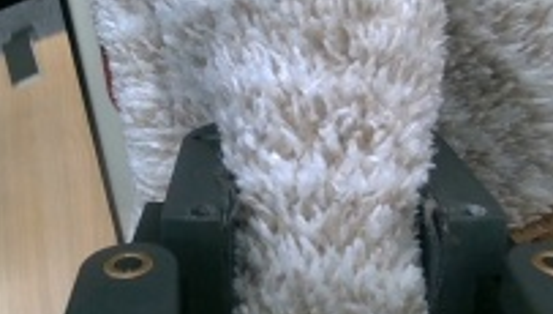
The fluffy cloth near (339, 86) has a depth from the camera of 8.2 cm.
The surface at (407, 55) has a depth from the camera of 8.3 cm.
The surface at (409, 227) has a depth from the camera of 8.2 cm.
